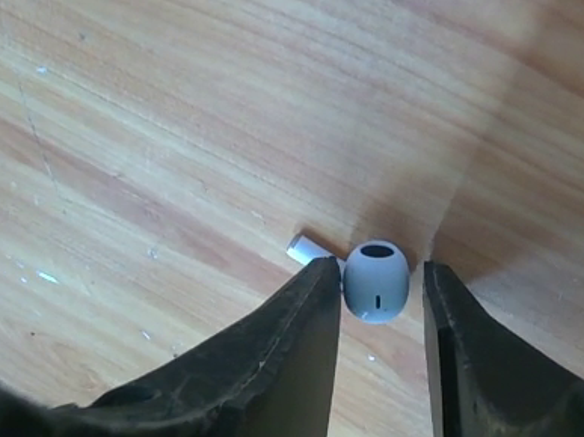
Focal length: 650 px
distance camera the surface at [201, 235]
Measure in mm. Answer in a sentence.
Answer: The depth of the surface at [201, 235] is 180 millimetres.
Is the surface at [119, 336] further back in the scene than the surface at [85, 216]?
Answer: Yes.
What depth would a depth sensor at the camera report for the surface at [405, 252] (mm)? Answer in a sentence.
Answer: The camera is separated from the surface at [405, 252] by 148 millimetres.
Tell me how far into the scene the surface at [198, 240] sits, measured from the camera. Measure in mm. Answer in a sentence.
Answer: Along the camera's viewing axis, the surface at [198, 240] is 182 millimetres out.
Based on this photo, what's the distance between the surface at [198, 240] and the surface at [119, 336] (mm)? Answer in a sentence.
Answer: Measured in 3D, the distance from the surface at [198, 240] to the surface at [119, 336] is 69 millimetres.
